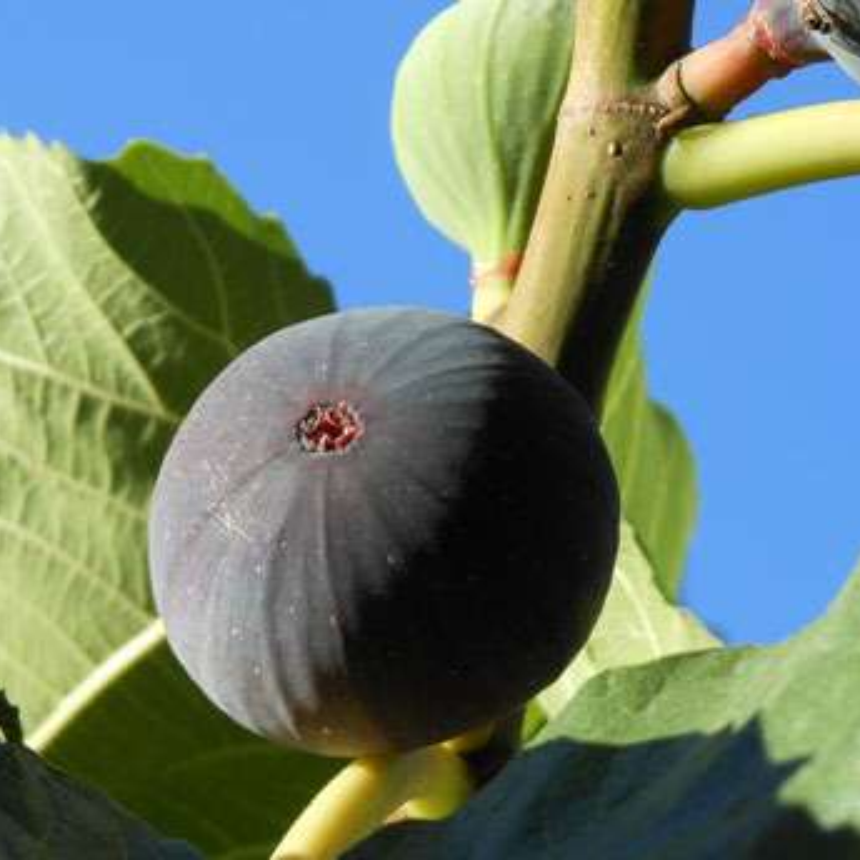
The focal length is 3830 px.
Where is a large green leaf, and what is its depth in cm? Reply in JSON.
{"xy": [61, 443], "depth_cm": 47.5}
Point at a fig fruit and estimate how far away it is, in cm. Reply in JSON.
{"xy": [383, 533], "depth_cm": 34.8}
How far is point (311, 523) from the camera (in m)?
0.352
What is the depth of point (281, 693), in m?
0.356
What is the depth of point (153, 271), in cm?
47.8
